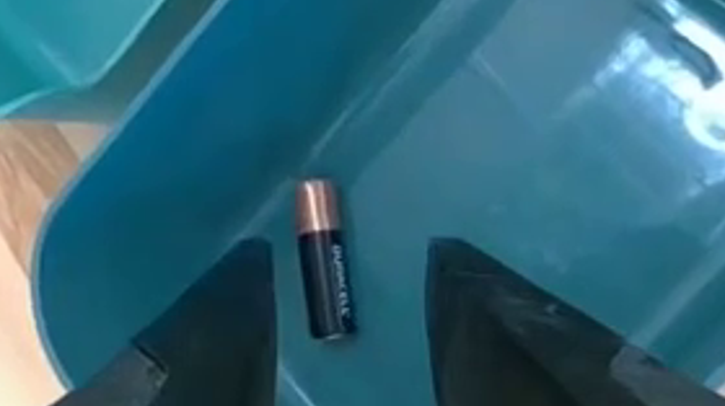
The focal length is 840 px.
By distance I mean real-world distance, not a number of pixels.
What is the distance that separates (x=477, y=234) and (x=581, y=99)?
5.0 cm

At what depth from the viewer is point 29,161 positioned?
12.72 inches

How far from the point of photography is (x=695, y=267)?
0.243 metres

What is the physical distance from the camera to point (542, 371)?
0.238 feet

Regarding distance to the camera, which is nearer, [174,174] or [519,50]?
[174,174]

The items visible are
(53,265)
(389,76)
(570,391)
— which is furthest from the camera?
(389,76)

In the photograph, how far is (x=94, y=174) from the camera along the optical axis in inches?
8.54

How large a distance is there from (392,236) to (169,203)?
70mm

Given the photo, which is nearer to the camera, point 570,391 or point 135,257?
point 570,391

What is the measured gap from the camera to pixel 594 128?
25.4 centimetres

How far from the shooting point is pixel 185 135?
0.756 feet

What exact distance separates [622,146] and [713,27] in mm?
41

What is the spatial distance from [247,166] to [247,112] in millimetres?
26

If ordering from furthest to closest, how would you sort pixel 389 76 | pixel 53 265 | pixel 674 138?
pixel 389 76 → pixel 674 138 → pixel 53 265

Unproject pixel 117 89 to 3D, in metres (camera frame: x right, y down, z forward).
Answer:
(-0.078, -0.036, 0.260)

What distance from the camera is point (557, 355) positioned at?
0.248 ft

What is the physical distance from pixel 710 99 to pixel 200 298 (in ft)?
0.649

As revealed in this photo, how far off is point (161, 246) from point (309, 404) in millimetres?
69

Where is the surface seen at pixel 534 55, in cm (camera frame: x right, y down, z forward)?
(5.1, -4.5, 26.1)

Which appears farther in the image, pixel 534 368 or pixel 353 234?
pixel 353 234

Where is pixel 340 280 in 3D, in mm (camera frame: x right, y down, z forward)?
(-8, 24, 266)

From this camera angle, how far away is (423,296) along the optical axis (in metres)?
0.265

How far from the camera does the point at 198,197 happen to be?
25.7 cm
